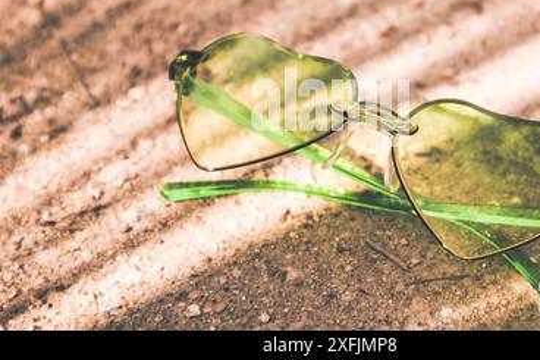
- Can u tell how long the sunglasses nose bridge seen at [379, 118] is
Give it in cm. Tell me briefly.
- Around 2.2 cm, longest side.
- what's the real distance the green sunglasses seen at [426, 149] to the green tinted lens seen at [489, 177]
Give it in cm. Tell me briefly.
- Somewhere around 2.2 cm.
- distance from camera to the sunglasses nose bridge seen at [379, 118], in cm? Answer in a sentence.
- That's 32.0 cm.
